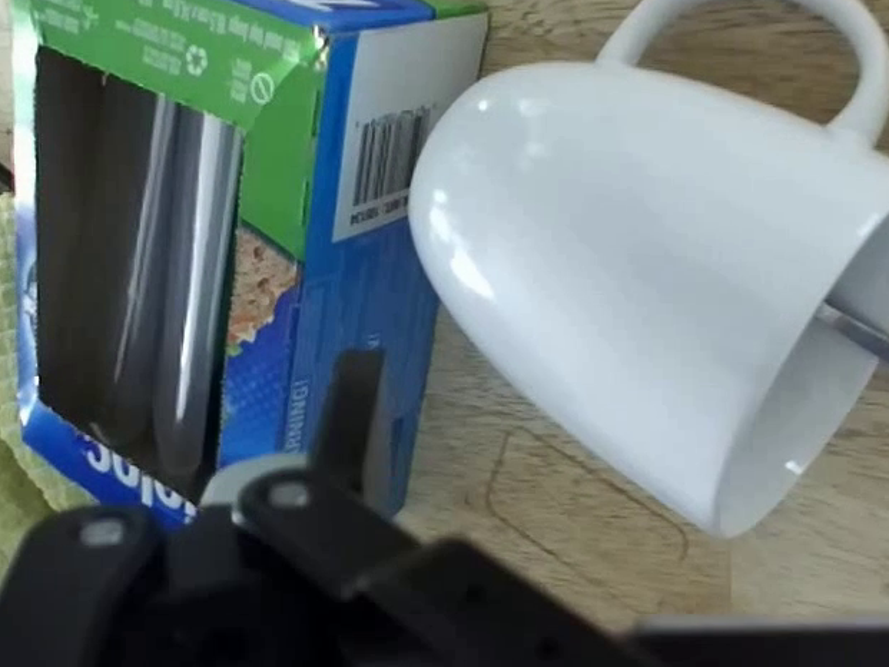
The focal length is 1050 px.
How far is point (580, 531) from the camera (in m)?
0.360
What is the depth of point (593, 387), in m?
0.231
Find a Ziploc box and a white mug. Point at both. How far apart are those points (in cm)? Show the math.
Ziploc box: at (196, 27), depth ≈ 28.6 cm
White mug: at (647, 218), depth ≈ 22.6 cm
Difference across the image ≈ 12.5 cm
Depth difference = 28.6 − 22.6 = 6.0 cm
Straight-line distance = √(difference across the image² + depth difference²) = √(12.5² + 6.0²) = 13.9 cm
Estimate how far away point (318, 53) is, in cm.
26.6
